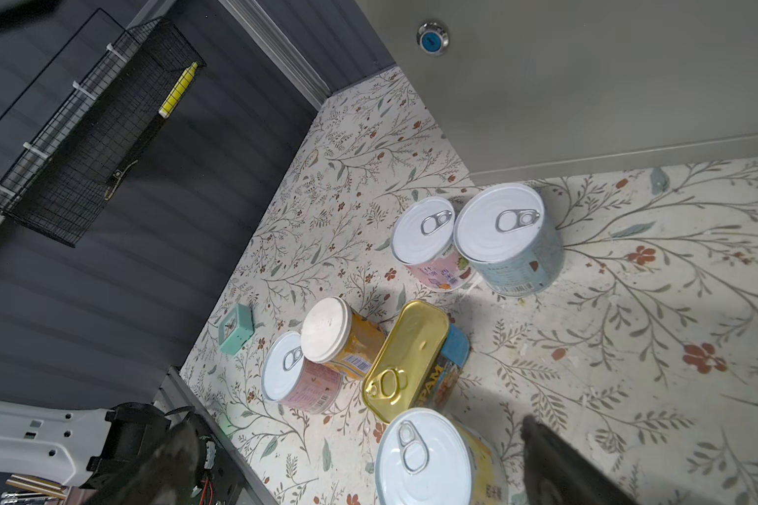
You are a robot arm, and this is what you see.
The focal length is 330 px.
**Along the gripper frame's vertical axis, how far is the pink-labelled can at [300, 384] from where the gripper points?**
Down 185 mm.

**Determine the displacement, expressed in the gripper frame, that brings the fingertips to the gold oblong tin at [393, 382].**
Right 31 mm / down 135 mm / forward 148 mm.

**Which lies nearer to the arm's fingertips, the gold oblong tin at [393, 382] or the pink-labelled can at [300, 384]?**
The gold oblong tin.

